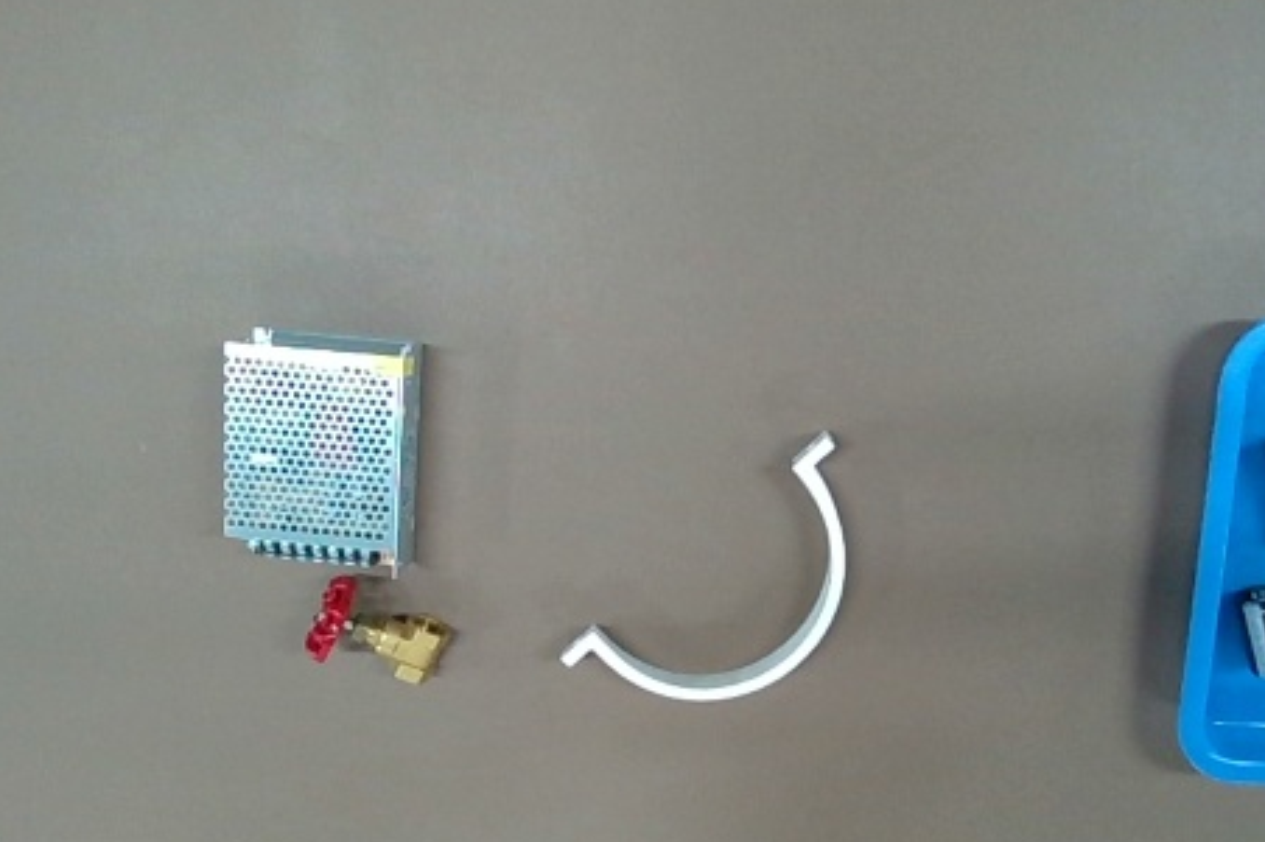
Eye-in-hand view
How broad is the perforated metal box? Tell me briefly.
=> Side to side, the width of the perforated metal box is about 10.4 centimeters.
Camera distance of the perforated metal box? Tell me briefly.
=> Looking through the camera, the perforated metal box is about 59.0 centimeters away.
